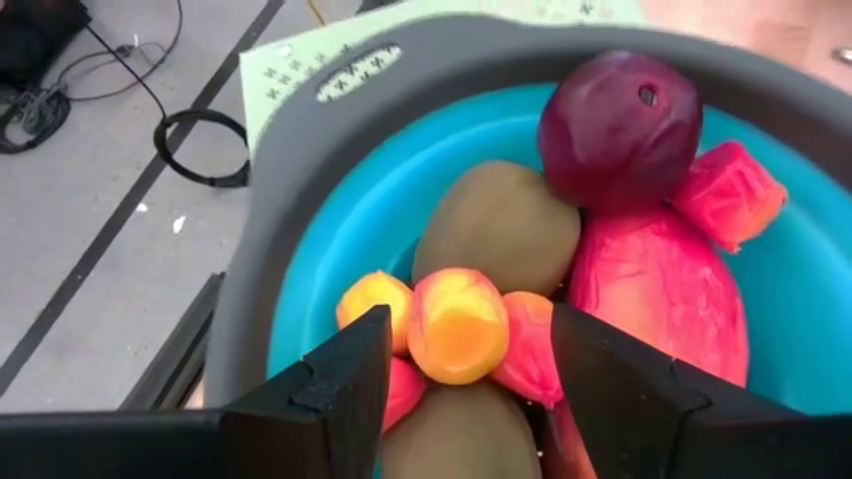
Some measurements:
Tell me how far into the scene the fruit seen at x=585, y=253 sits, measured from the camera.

144 mm

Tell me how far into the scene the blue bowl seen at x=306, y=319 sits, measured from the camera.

140 mm

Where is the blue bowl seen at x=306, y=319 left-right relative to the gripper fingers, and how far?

50 mm to the left

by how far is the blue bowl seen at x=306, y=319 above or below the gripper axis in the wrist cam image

16 mm down

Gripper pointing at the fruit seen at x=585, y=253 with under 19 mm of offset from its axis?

no

